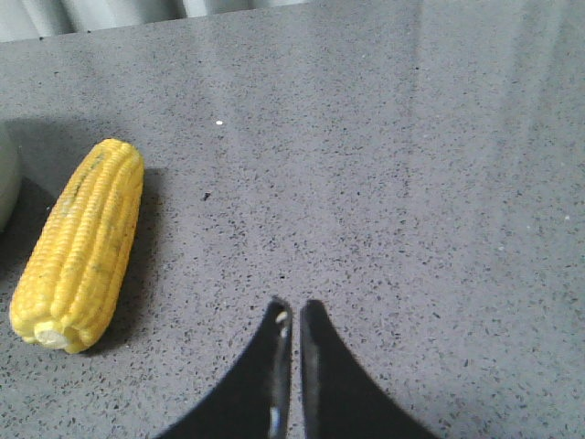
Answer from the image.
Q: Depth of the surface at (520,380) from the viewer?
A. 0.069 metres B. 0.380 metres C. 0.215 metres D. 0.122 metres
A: C
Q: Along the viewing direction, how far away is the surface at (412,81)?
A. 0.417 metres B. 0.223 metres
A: A
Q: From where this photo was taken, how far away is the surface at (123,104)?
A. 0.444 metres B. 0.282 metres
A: A
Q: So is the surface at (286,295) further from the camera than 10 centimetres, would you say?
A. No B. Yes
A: B
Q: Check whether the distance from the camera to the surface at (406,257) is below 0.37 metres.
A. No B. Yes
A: B
